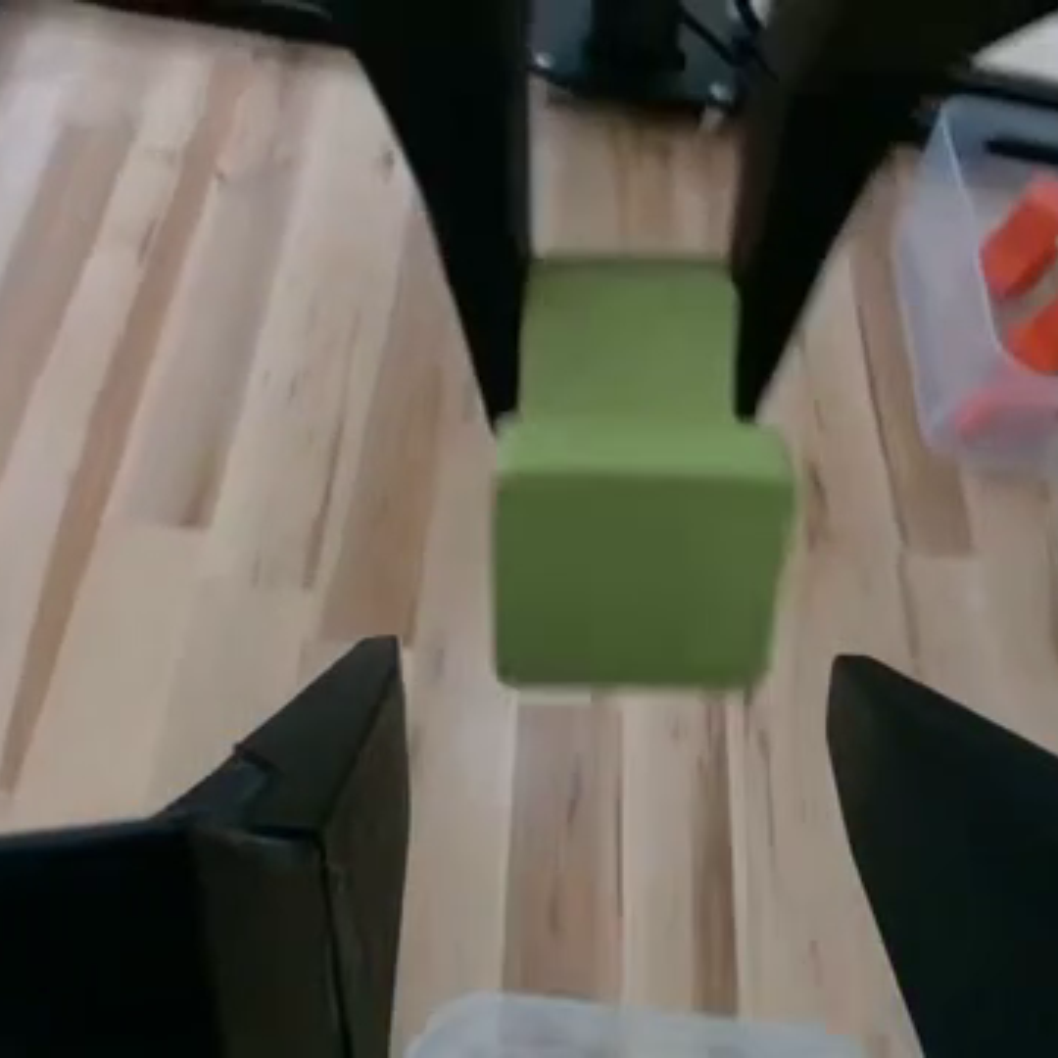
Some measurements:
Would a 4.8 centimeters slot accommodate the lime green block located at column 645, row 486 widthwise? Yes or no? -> yes
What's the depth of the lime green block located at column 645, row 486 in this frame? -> 9.0 centimeters from the camera.
